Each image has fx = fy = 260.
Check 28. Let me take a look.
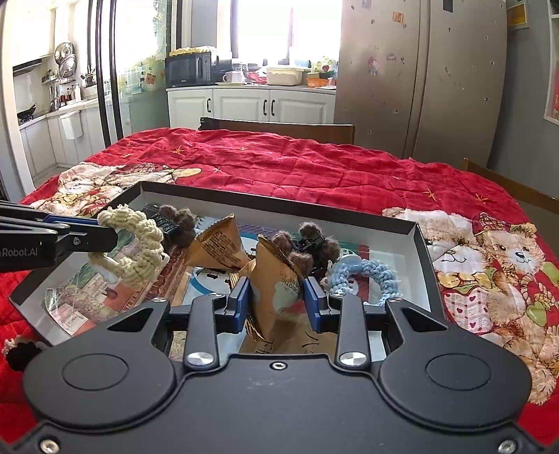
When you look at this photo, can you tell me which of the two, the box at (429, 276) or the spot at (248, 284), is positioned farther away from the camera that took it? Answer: The box at (429, 276)
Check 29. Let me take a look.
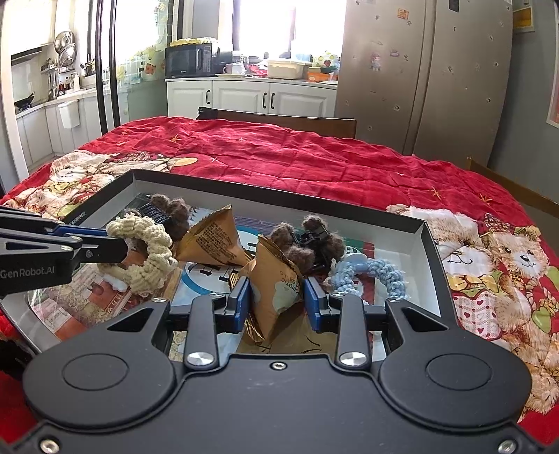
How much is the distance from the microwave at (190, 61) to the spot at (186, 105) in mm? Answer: 358 mm
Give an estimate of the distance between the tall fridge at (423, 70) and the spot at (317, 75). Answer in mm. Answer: 809 mm
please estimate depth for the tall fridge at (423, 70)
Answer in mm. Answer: 962 mm
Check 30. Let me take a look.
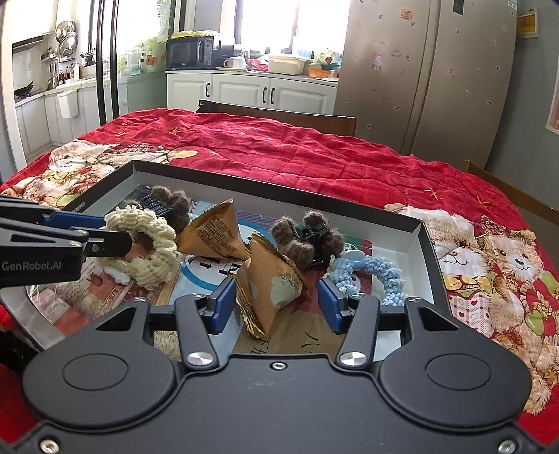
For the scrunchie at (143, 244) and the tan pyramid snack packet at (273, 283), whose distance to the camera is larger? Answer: The scrunchie
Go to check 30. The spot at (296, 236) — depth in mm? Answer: 192 mm
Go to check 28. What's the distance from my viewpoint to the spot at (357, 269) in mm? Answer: 205 mm
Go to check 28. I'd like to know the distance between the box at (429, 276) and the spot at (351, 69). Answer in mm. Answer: 1231 mm
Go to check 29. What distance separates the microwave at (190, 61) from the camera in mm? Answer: 1647 mm
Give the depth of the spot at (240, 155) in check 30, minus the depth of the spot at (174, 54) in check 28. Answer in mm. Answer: -1274 mm
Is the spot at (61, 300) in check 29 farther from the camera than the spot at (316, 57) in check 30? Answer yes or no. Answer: No
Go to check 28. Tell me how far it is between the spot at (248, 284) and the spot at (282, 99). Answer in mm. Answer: 1716 mm
